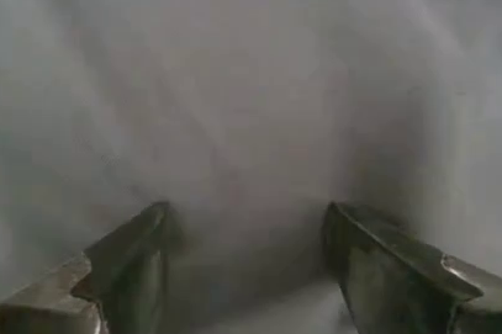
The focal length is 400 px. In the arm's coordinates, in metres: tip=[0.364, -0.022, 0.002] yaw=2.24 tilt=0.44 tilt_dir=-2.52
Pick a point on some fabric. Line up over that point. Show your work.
Fabric: pixel (77, 74)
Going straight down, the gripper lands at: (250, 224)
Error right in the picture: about -0.046 m
Error up in the picture: about 0.040 m
Picture right, in the arm's axes = (cos(yaw), sin(yaw)) = (cos(2.24), sin(2.24)) = (-0.620, 0.784)
Picture up, in the arm's axes = (-sin(yaw), cos(yaw)) = (-0.784, -0.620)
Move = error right * picture right + error up * picture up = -0.046 * (-0.620, 0.784) + 0.040 * (-0.784, -0.620) = (-0.003, -0.061) m
New position = tip + move = (0.364, -0.022) + (-0.003, -0.061) = (0.361, -0.083) m
Length of the move = sqrt((-0.003)^2 + (-0.061)^2) = 0.061 m
Lined up before moving (within 0.02 m)? 0.061 >= 0.02, so no
